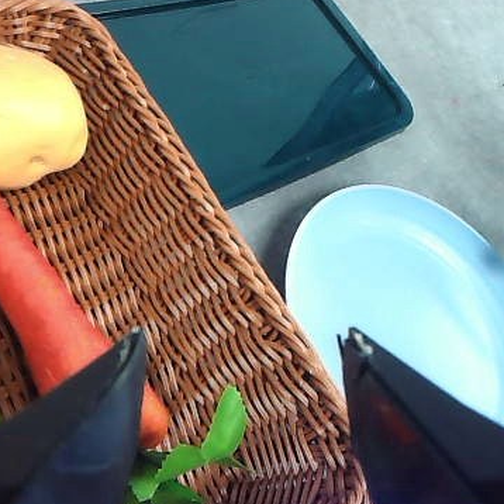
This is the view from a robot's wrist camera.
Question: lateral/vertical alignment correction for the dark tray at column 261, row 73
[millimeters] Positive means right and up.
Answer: [+11, +10]

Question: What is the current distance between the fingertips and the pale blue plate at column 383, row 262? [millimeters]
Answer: 311

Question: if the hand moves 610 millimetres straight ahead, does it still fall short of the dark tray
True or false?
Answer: False

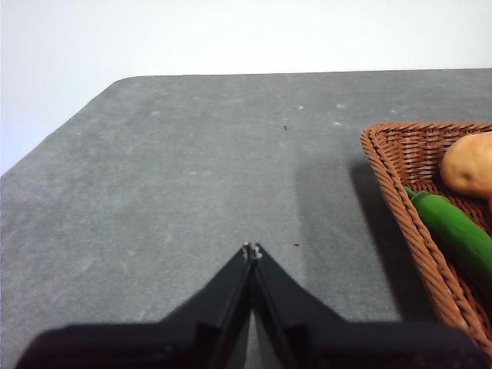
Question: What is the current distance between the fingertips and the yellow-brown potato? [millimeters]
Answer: 257

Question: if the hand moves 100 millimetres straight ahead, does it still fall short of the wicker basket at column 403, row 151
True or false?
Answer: True

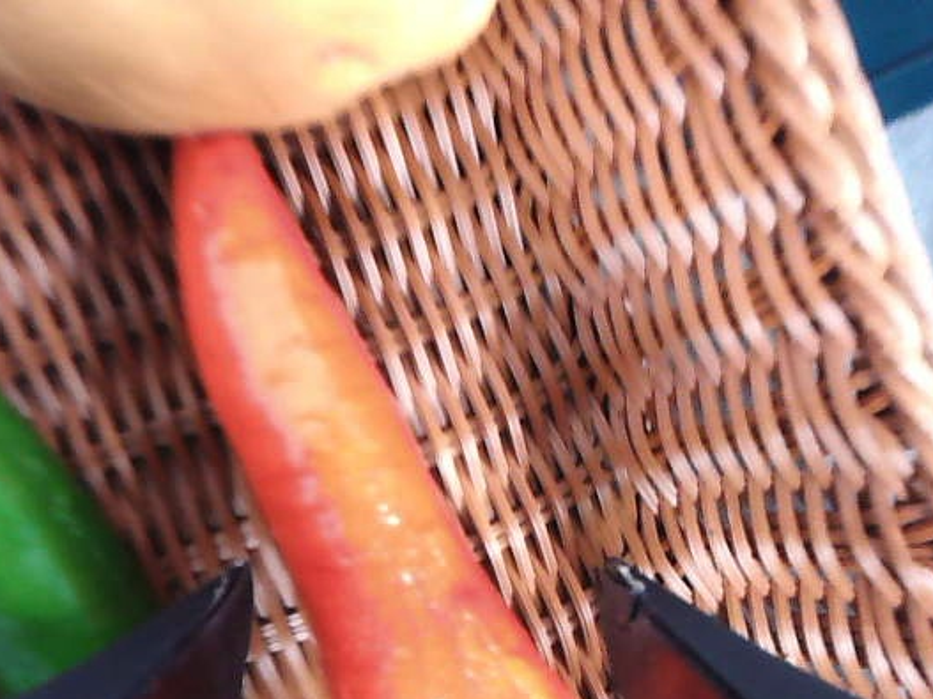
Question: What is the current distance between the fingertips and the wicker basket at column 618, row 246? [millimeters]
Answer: 71

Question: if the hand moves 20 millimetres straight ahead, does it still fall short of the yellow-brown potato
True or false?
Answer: False

